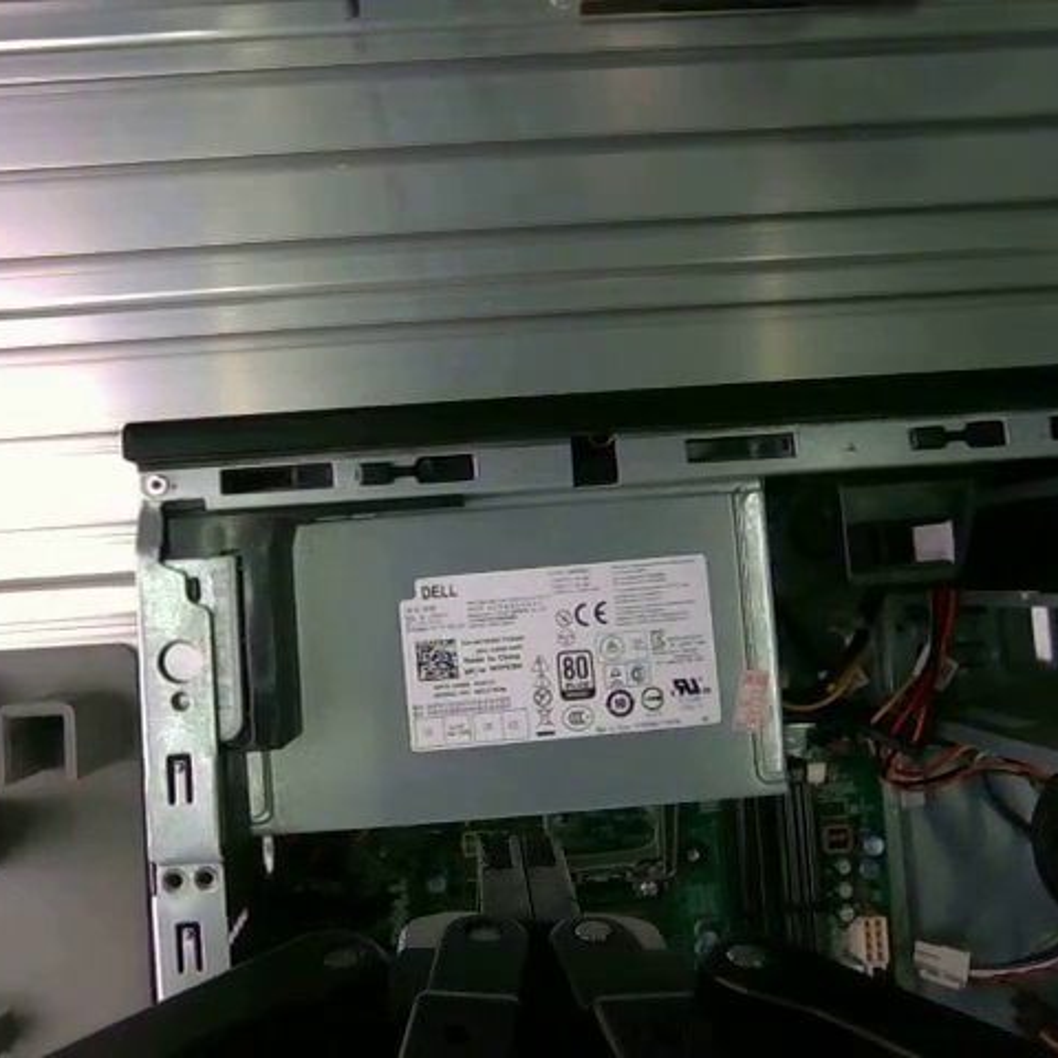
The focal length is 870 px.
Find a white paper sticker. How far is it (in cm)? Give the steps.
Location: (556, 651)
Edges: (403, 667), (713, 638)
Size in the image = √((713 - 403)² + (667 - 638)²) = 311 px
Physical size ≈ 7.7 cm
Depth = focal length · physical size / size in the image = 870 · 7.7 / 311 = 21.5 cm
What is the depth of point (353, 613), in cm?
21.5
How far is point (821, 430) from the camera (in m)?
0.21
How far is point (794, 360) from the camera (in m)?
0.38
